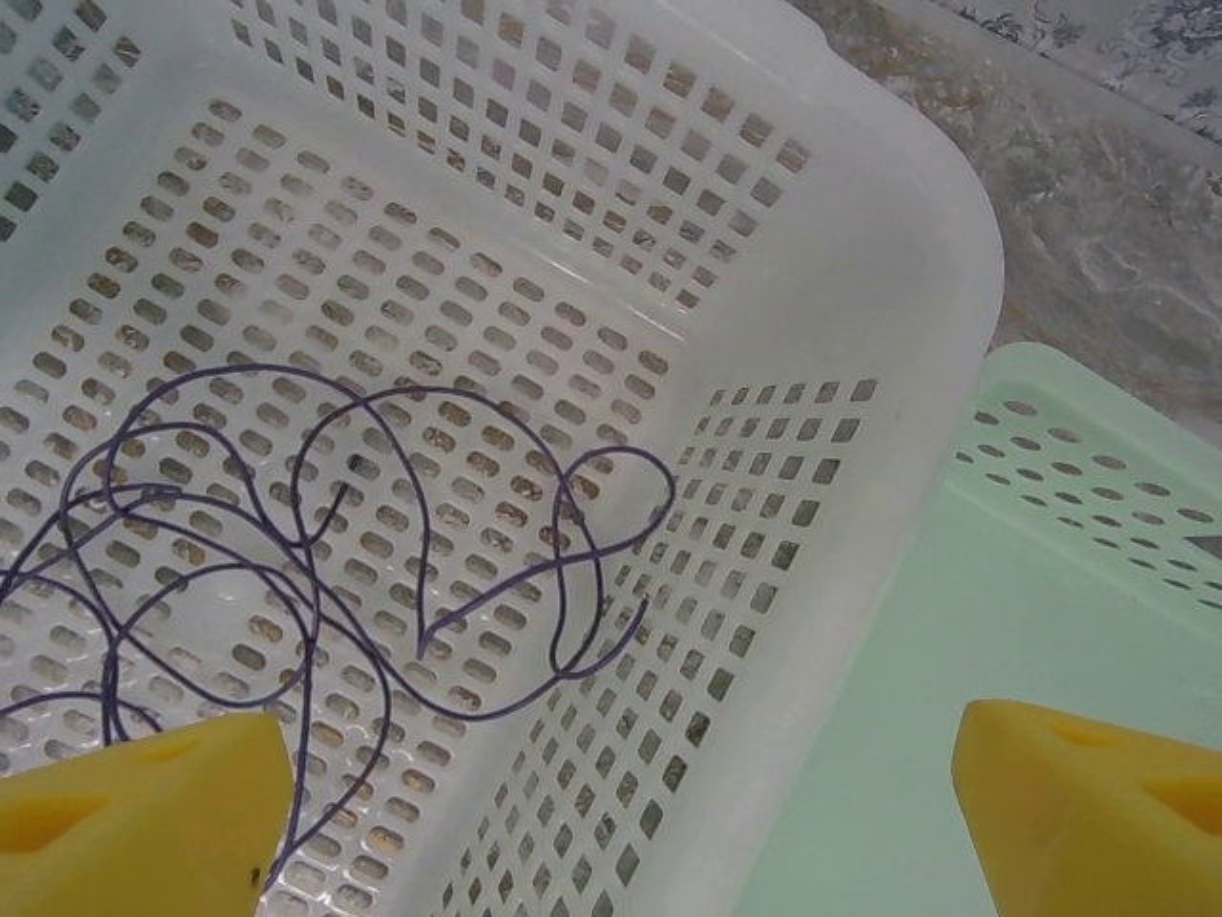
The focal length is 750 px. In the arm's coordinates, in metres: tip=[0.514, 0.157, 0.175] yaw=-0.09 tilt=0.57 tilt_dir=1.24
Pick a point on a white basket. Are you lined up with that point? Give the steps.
White basket: pixel (646, 220)
Where the gripper would land: (550, 625)
Gap right in the picture ≈ 0.026 m
Gap up in the picture ≈ 0.116 m
Picture right, in the arm's axes = (cos(yaw), sin(yaw)) = (cos(-0.09), sin(-0.09)) = (0.996, -0.090)
Picture up, in the arm's axes = (-sin(yaw), cos(yaw)) = (0.090, 0.996)
Move = gap right · picture right + gap up · picture up = 0.026 · (0.996, -0.090) + 0.116 · (0.090, 0.996) = (0.036, 0.113) m
Goal = tip + move = (0.514, 0.157) + (0.036, 0.113) = (0.550, 0.270) m
Length of the move = √(0.036² + 0.113²) = 0.119 m
Lined up (within 0.02 m)? 0.119 ≥ 0.02, so no
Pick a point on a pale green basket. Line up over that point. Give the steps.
Pale green basket: pixel (1058, 577)
Where the gripper would land: (550, 625)
Gap right in the picture ≈ 0.183 m
Gap up in the picture ≈ 0.010 m
Picture right, in the arm's axes = (cos(yaw), sin(yaw)) = (cos(-0.09), sin(-0.09)) = (0.996, -0.090)
Picture up, in the arm's axes = (-sin(yaw), cos(yaw)) = (0.090, 0.996)
Move = gap right · picture right + gap up · picture up = 0.183 · (0.996, -0.090) + 0.010 · (0.090, 0.996) = (0.183, -0.007) m
Goal = tip + move = (0.514, 0.157) + (0.183, -0.007) = (0.697, 0.150) m
Length of the move = √(0.183² + (-0.007)²) = 0.183 m
Lined up to begin with (within 0.02 m)? 0.183 ≥ 0.02, so no
